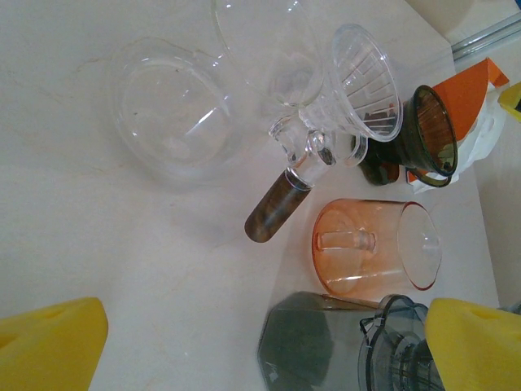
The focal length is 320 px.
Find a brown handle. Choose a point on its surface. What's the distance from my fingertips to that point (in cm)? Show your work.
Where the fingertips would meet: pixel (266, 314), depth ≈ 9.4 cm
Brown handle: pixel (288, 191), depth ≈ 18.9 cm
Forward = object depth - fingertip depth = 18.9 - 9.4 = 9.5 cm
Right of the fingertips ≈ 1.5 cm
Down from the fingertips ≈ -3.7 cm
Total distance = √(forward² + right² + down²) = √(9.5² + 1.5² + (-3.7)²) = 10.3 cm
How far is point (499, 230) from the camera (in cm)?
67.5
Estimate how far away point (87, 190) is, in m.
0.192
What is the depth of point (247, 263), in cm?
25.7
